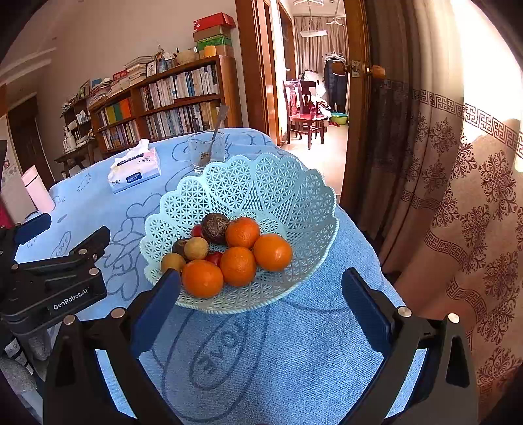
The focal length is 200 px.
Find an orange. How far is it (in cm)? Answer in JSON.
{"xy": [237, 263], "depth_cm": 17.7}
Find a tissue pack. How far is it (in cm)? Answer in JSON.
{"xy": [139, 165], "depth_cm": 37.6}
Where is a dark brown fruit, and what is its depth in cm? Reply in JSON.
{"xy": [215, 223], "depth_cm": 22.2}
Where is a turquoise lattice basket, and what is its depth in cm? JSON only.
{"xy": [289, 199], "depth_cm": 25.1}
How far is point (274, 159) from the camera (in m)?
0.260
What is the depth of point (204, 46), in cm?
92.1
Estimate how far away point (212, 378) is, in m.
0.123
